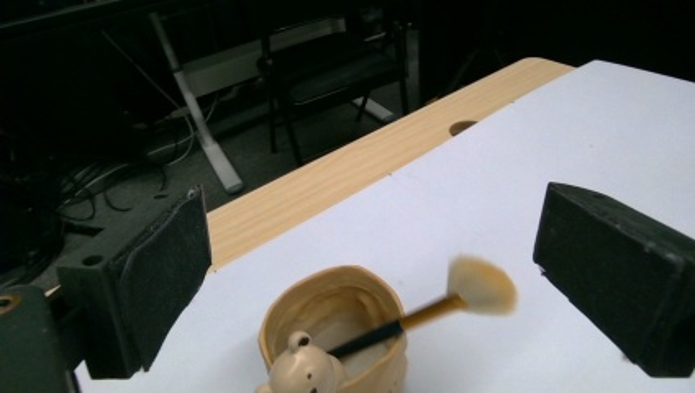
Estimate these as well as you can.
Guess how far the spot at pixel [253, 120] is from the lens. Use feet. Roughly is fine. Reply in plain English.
It's 6 ft away.
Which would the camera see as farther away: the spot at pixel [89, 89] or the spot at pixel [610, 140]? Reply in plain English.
Farther: the spot at pixel [89, 89]
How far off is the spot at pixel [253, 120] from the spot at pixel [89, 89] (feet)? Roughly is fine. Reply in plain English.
My estimate is 2 ft.
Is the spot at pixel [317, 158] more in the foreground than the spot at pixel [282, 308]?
No
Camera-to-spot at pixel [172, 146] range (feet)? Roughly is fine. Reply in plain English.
It's roughly 5 ft from the lens.
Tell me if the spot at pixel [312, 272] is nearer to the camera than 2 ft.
Yes
